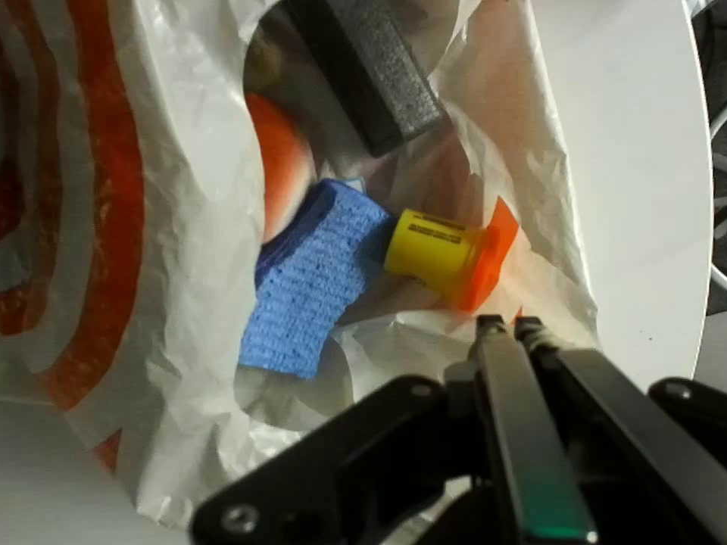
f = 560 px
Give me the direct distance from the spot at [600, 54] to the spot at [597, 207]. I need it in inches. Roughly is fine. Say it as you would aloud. Three inches
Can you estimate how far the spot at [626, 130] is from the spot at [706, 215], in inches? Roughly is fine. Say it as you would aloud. Three inches
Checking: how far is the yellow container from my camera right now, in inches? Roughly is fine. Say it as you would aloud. Nine inches
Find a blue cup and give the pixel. Not in this picture
